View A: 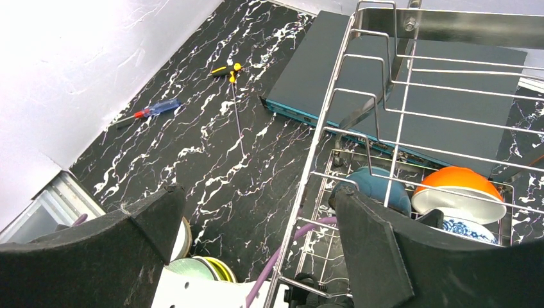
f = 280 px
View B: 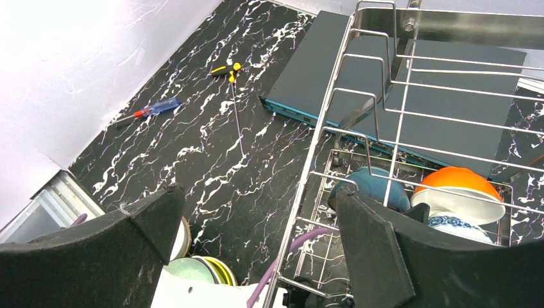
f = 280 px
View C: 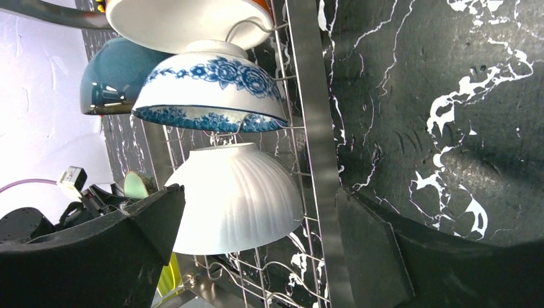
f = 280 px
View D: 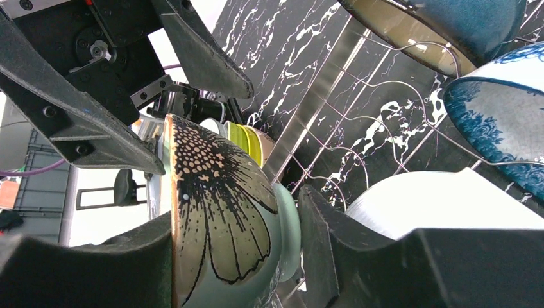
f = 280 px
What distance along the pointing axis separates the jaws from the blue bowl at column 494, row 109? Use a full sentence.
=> The remaining forward travel before the fingers are even with the blue bowl at column 494, row 109 is 45 mm.
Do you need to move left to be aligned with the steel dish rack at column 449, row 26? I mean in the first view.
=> no
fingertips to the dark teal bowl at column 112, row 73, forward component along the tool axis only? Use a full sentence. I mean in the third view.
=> Moving straight along its axis, the tool tip reaches the level of the dark teal bowl at column 112, row 73 after 144 mm.
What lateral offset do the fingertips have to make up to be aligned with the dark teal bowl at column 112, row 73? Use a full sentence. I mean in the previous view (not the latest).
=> The arm's lateral step to align the jaws with the dark teal bowl at column 112, row 73 is 140 mm to the left.
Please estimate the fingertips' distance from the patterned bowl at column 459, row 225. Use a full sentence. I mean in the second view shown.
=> The straight-line distance between the gripper tips and the patterned bowl at column 459, row 225 is 336 mm.
